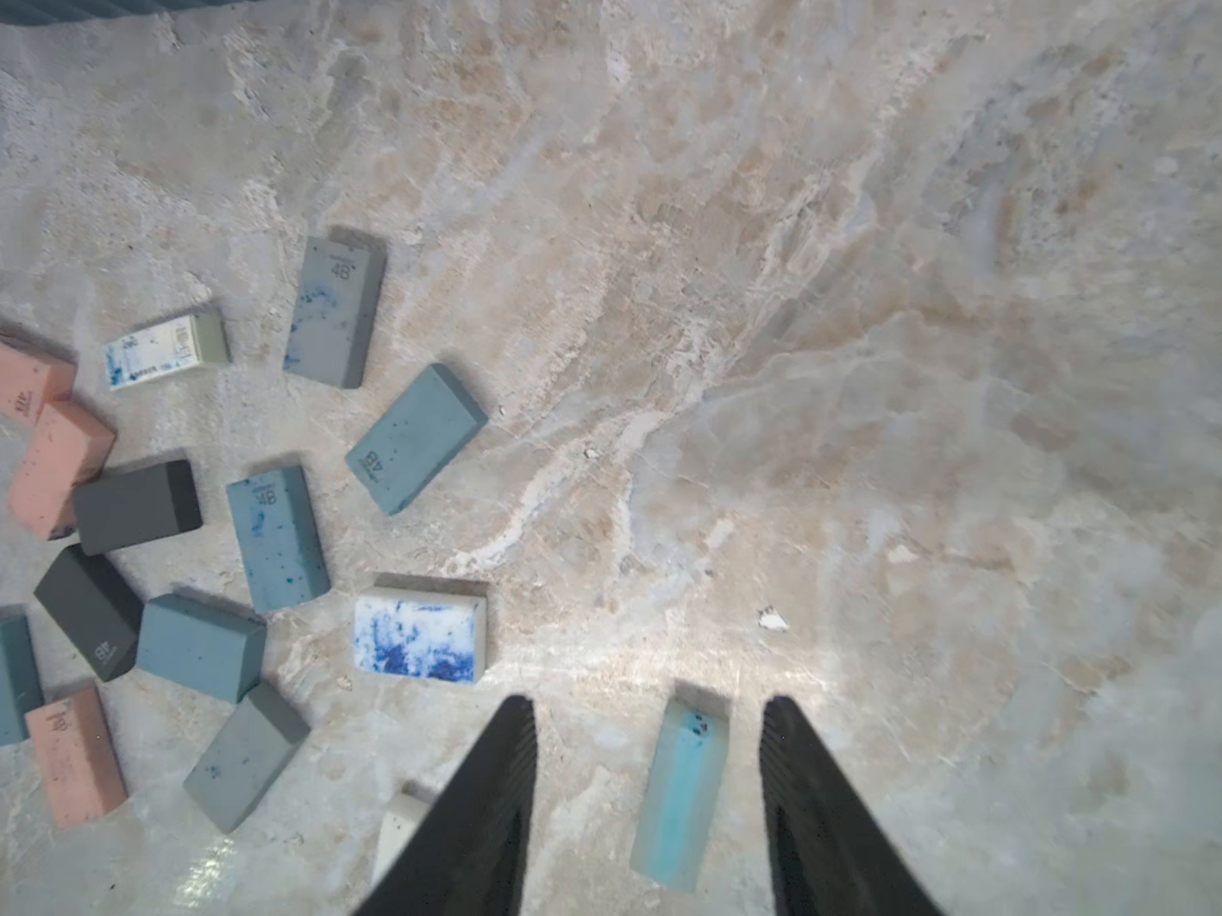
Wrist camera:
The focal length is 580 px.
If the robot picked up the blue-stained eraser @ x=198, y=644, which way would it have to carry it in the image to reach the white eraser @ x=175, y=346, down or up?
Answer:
Up.
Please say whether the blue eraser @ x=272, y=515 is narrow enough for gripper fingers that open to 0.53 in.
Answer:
No.
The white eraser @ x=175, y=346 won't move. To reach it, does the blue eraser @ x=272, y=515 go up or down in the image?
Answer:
Up.
